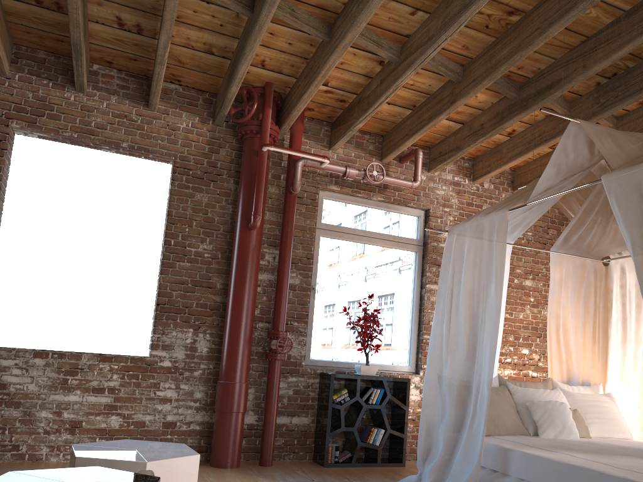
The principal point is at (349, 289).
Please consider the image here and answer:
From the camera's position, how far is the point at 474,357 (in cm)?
410

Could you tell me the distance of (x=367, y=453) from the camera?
5.46m

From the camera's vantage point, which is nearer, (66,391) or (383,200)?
(66,391)

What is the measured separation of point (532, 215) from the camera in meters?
4.56

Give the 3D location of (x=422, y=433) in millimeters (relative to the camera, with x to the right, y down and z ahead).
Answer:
(581, 1143, 4362)

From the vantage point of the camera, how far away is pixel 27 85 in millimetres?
4615

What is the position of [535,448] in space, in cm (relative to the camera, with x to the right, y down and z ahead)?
(124, 106, 369)

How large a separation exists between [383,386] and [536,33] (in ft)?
10.7

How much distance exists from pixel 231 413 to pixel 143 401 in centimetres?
77

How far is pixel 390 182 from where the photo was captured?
547cm

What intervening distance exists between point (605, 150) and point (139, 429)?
13.6 feet

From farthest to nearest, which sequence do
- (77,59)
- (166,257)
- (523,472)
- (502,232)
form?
1. (166,257)
2. (77,59)
3. (502,232)
4. (523,472)

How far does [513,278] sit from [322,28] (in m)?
3.65

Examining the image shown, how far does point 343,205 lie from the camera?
18.9 feet

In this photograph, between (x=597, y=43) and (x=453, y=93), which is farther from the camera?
(x=453, y=93)

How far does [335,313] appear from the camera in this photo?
18.4ft

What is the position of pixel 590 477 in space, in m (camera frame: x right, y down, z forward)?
(1.32, 1.03, 3.02)

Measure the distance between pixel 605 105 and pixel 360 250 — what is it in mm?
2595

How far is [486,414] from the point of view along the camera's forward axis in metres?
3.70

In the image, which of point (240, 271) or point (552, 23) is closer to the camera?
point (552, 23)

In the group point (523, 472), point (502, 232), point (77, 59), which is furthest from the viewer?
point (77, 59)

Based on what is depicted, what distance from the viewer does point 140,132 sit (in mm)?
4938

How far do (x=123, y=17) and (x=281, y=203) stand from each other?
2.02 m
